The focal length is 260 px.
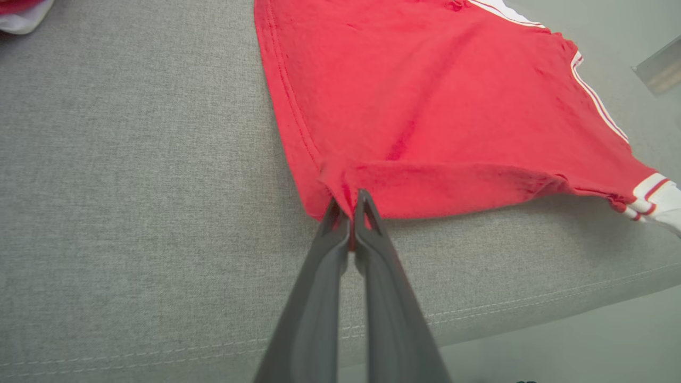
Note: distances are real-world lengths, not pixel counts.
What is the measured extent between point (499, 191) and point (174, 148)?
23.8 cm

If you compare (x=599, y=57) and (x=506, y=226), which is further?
(x=599, y=57)

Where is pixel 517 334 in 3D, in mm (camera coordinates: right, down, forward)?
(150, 128, 212)

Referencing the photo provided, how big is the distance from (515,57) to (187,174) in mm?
384

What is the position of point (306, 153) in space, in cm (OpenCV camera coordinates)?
(-2.3, -2.0, 17.5)

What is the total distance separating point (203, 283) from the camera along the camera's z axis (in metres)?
0.151

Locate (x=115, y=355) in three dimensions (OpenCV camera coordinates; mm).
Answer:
(-123, 95, 135)

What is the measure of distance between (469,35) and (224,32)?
0.895 ft

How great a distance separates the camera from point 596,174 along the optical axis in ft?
0.837

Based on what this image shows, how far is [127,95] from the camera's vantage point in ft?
0.557

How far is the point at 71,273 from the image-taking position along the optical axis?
13.4cm

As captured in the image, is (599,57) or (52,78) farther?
(599,57)

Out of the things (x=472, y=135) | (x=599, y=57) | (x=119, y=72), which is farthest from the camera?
(x=599, y=57)

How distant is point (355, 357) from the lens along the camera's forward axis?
16.8 centimetres

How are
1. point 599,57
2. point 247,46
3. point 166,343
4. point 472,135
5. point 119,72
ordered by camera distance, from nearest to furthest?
point 166,343 < point 119,72 < point 247,46 < point 472,135 < point 599,57

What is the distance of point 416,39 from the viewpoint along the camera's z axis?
272 millimetres

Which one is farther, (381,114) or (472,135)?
(472,135)

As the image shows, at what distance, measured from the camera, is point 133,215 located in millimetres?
149

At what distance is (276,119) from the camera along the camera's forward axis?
19.1 centimetres

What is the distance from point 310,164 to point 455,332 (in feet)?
0.538

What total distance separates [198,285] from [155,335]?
0.034 metres

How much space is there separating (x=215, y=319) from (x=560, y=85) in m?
0.439

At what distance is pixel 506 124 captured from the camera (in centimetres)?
25.8
